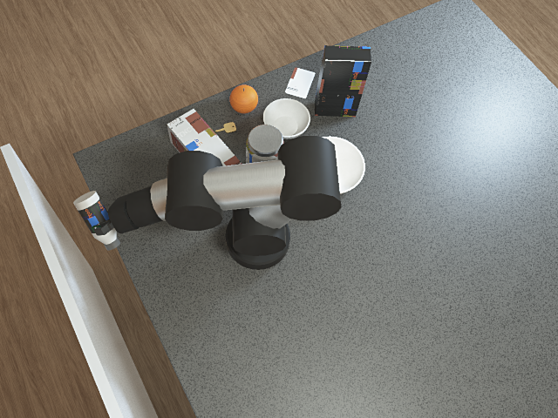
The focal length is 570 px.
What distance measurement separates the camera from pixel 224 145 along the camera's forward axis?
49.37 inches

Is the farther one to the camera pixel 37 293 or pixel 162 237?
pixel 37 293

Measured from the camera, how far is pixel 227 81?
2.25m

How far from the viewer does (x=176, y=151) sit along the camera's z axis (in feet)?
4.35

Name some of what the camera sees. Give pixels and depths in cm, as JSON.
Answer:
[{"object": "box", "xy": [342, 80], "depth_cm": 127.6}, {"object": "bottle", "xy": [95, 217], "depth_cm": 109.2}, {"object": "bowl", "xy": [287, 117], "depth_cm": 138.2}, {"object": "card", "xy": [300, 83], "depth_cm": 143.5}]

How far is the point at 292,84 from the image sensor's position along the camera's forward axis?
143.1 centimetres

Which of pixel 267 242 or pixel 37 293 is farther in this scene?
pixel 37 293

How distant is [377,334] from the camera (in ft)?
3.79

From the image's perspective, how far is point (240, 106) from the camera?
4.401 ft

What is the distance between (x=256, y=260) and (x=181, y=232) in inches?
7.23

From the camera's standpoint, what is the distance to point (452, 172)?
52.74 inches

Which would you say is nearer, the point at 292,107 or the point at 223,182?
the point at 223,182

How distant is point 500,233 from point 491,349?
0.26 metres

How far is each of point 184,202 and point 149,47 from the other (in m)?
1.51

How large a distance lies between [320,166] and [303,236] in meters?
0.32

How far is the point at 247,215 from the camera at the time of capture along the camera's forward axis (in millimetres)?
1096

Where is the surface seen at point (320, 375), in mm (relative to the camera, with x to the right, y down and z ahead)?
(80, 323, 1114)

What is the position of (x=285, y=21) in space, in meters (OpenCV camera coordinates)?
(0.027, -0.788, 2.406)
